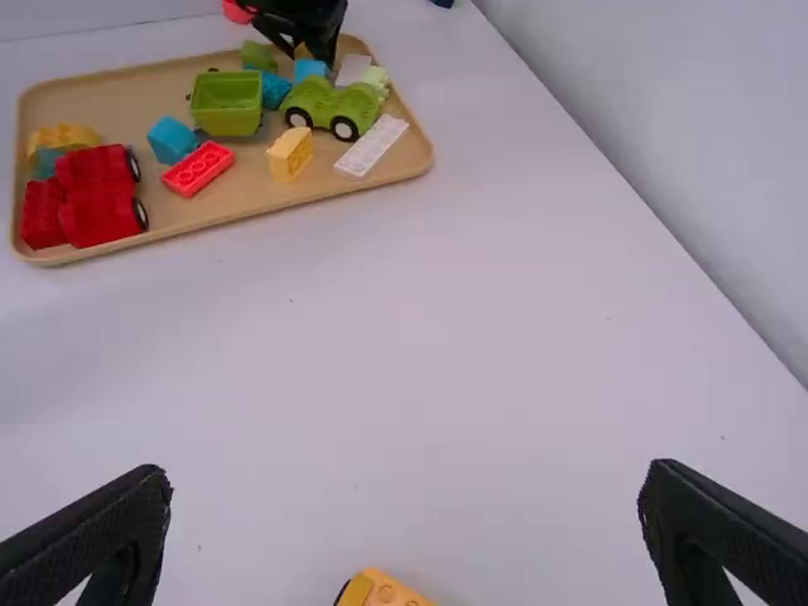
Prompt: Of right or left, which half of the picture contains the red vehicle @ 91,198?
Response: left

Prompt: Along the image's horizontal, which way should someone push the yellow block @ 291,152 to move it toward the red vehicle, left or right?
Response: left

